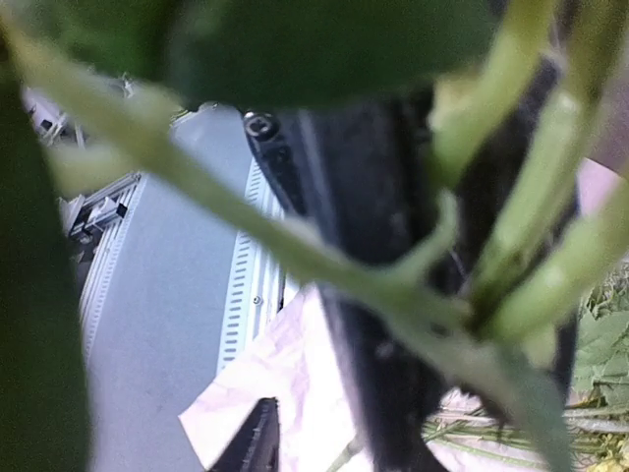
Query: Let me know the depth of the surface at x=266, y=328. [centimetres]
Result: Its depth is about 35.4cm.
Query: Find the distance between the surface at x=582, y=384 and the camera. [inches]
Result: The camera is 6.3in from the surface at x=582, y=384.
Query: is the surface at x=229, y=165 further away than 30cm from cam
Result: Yes.
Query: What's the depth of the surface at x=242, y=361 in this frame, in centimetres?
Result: Roughly 34.4cm from the viewpoint.
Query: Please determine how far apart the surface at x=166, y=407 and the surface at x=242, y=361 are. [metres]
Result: Close to 0.145m.
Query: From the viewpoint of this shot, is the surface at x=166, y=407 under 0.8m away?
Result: Yes.
